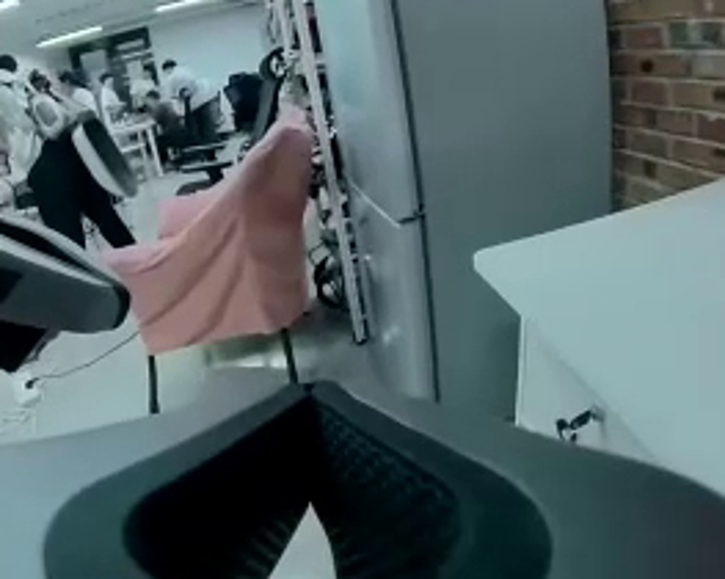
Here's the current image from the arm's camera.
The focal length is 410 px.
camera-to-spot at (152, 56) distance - 310.1 cm.
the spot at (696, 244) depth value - 45.2 cm.
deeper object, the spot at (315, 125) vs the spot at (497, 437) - The spot at (315, 125).
